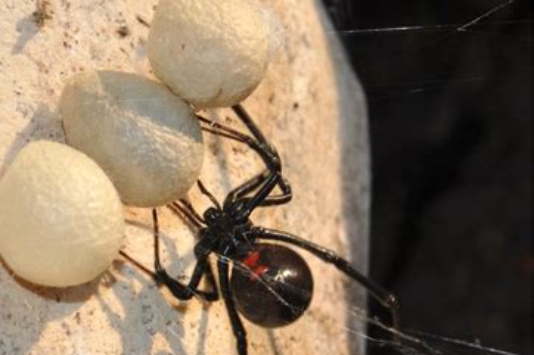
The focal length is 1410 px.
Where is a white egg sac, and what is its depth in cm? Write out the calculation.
Location: (56, 217)
Opposite edges: (34, 142), (77, 283)
Size in pixels = √((77 − 34)² + (283 − 142)²) = 147 px
Actual size ≈ 1.2 cm
Distance = focal length × actual size ÷ size in pixels = 1410 × 1.2 ÷ 147 = 11.5 cm
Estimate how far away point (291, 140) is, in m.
0.144
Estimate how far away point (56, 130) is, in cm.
12.2
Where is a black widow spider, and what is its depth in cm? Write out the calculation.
Location: (251, 252)
Opposite edges: (201, 117), (283, 323)
Size in pixels = √((283 − 201)² + (323 − 117)²) = 222 px
Actual size ≈ 2.1 cm
Distance = focal length × actual size ÷ size in pixels = 1410 × 2.1 ÷ 222 = 13.3 cm
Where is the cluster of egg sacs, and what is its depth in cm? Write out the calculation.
Location: (127, 137)
Opposite edges: (12, 267), (245, 2)
Size in pixels = √((245 − 12)² + (267 − 2)²) = 353 px
Actual size ≈ 2.9 cm
Distance = focal length × actual size ÷ size in pixels = 1410 × 2.9 ÷ 353 = 11.6 cm
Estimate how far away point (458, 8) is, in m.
0.184
